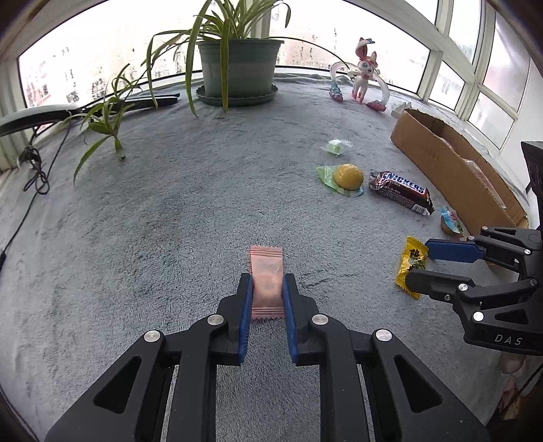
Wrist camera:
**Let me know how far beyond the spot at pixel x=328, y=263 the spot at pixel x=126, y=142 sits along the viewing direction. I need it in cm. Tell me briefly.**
The spot at pixel x=126, y=142 is farther by 8.5 centimetres.

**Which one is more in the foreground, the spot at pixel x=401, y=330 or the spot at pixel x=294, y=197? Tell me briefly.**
The spot at pixel x=401, y=330, it seems.

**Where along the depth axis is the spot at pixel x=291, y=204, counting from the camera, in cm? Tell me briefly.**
17.2 centimetres or so.

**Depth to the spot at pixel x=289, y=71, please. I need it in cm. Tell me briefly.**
It's about 47.4 centimetres away.

